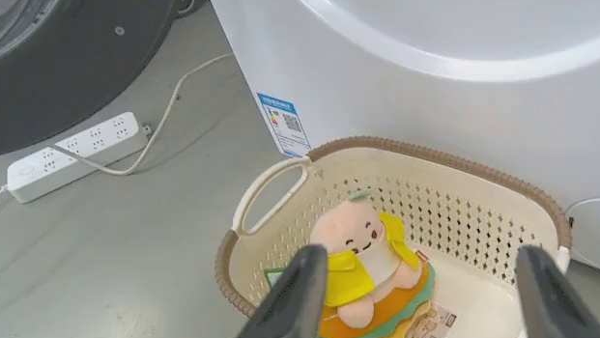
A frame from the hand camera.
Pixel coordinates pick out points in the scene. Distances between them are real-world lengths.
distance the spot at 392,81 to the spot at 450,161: 3.9 inches.
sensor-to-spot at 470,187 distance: 18.1 inches.
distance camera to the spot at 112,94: 20.8 inches.
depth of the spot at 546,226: 15.4 inches.
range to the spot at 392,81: 18.9 inches.
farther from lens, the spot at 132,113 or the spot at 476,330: The spot at 132,113.
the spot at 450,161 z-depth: 18.3 inches.
